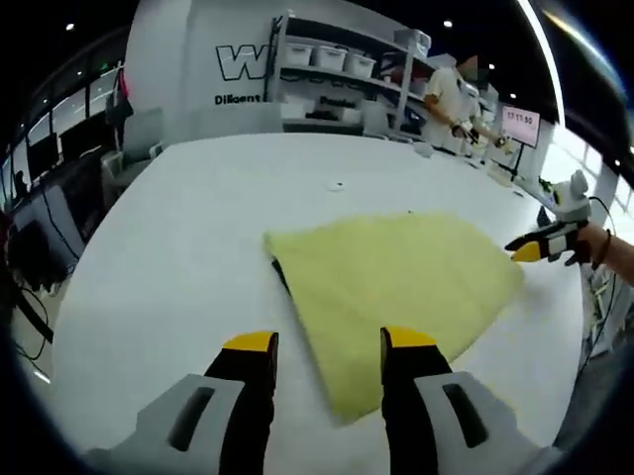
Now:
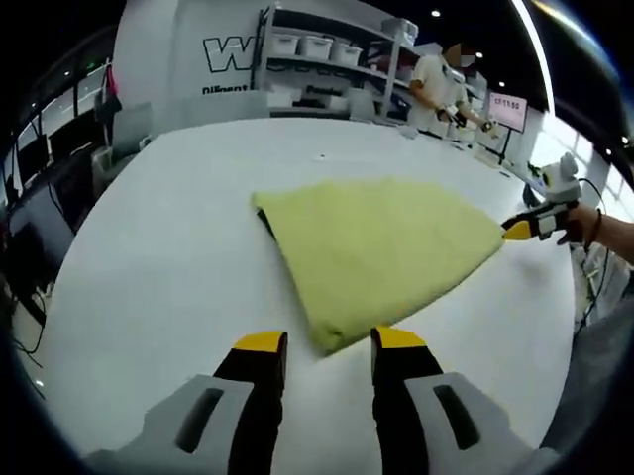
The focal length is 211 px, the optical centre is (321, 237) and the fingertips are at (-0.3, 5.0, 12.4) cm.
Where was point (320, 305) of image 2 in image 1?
[338, 372]
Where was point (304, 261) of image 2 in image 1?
[320, 318]
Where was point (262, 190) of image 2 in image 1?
[276, 229]
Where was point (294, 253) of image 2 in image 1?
[310, 309]
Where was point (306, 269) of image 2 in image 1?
[322, 327]
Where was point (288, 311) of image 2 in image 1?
[305, 375]
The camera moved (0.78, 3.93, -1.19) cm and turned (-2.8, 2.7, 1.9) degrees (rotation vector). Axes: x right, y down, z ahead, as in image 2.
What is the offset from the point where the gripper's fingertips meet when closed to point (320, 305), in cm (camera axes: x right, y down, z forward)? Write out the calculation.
In image 1: (338, 372)
Lens distortion: too large to triangulate
Depth ≈ 14.8 cm
Right of the camera = (x − centre x) × depth ÷ focal length = (320 − 321) × 14.8 ÷ 211 = -0.1 cm
Down from the camera = (y − centre y) × depth ÷ focal length = (305 − 237) × 14.8 ÷ 211 = 4.8 cm
Offset = (right, down, depth) − fingertips = (-0.1, 4.8, 14.8) − (-0.3, 5.0, 12.4) = (0.2, -0.2, 2.4) cm
Between the fingers? no
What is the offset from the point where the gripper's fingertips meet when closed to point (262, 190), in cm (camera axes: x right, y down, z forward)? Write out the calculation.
In image 1: (276, 229)
Lens distortion: too large to triangulate
Depth ≈ 28.0 cm
Right of the camera ≈ -8.3 cm
Down from the camera ≈ -6.6 cm
Offset = (right, down, depth) − fingertips = (-8.3, -6.6, 28.0) − (-0.3, 5.0, 12.4) = (-8.0, -11.6, 15.6) cm
Between the fingers? no
